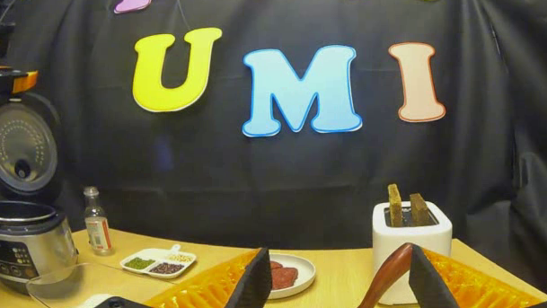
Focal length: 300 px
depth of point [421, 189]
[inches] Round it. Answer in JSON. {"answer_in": 31}
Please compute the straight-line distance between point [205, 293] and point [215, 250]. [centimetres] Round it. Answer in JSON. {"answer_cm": 70}
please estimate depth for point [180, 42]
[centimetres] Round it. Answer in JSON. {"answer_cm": 88}
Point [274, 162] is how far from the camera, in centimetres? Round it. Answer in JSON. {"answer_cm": 84}
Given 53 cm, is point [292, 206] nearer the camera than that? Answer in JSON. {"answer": false}
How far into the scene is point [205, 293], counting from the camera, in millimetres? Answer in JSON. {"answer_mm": 107}
